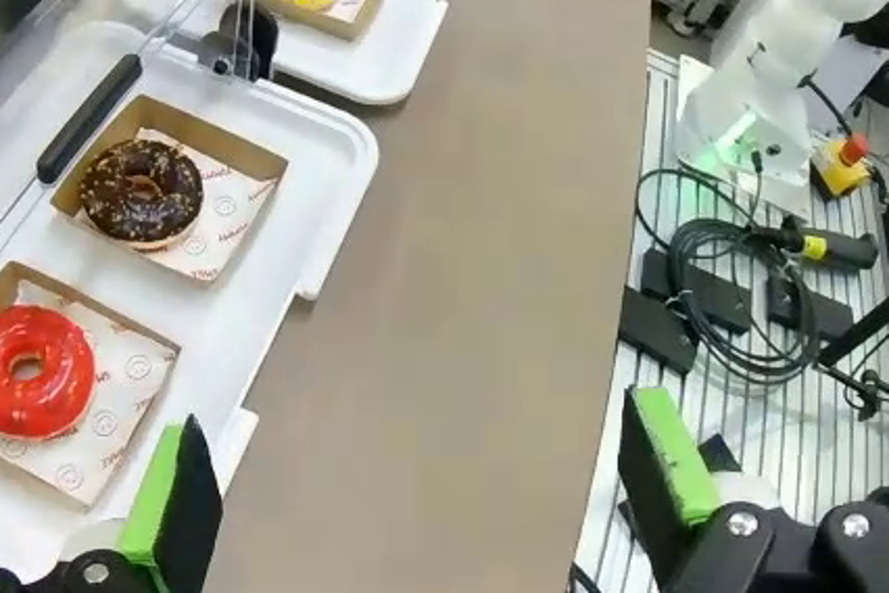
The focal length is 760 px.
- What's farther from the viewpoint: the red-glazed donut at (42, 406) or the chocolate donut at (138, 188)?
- the chocolate donut
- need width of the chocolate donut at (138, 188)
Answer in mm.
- 91 millimetres
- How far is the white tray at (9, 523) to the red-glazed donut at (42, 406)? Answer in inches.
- 3.1 inches
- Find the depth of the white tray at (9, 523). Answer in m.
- 0.413 metres
